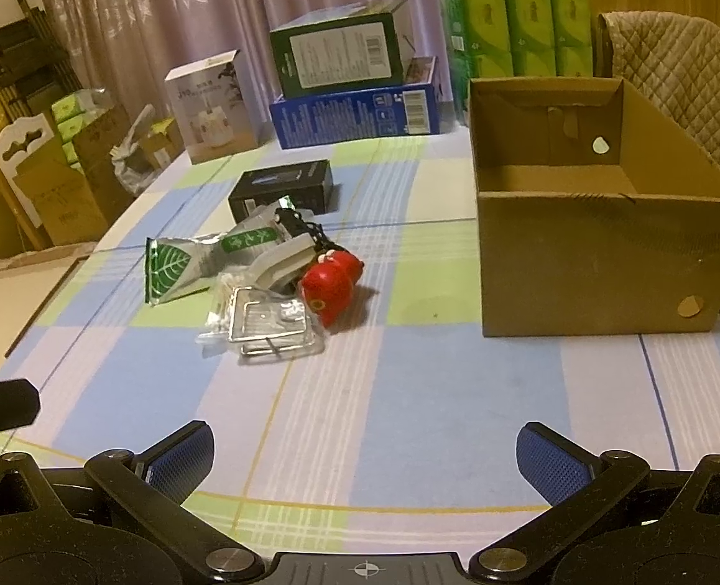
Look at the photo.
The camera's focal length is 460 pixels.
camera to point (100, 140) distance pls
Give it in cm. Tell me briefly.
From the lens, point (100, 140) is about 128.2 centimeters away.

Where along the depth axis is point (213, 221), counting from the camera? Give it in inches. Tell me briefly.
Point (213, 221) lies at roughly 25.2 inches from the camera.

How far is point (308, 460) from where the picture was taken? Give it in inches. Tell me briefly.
The z-distance from the camera to point (308, 460) is 12.3 inches.

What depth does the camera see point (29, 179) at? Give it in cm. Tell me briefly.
Point (29, 179) lies at roughly 119.0 centimeters from the camera.

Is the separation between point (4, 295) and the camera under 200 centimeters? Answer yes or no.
yes

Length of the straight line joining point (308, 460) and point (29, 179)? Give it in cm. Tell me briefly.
Taking depth into account, point (308, 460) and point (29, 179) are 143.1 centimeters apart.

